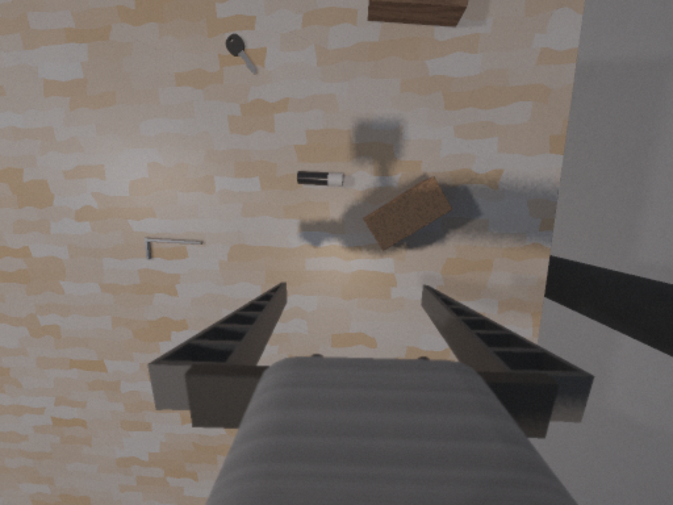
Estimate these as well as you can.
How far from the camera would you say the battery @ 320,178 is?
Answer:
26.7 cm
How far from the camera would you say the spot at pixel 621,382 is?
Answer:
115.2 cm
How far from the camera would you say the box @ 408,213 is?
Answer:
23.6 cm
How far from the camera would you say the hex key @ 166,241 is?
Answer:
30.3 cm
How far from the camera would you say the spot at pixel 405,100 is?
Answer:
26.1 cm
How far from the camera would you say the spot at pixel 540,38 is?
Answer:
24.2 cm
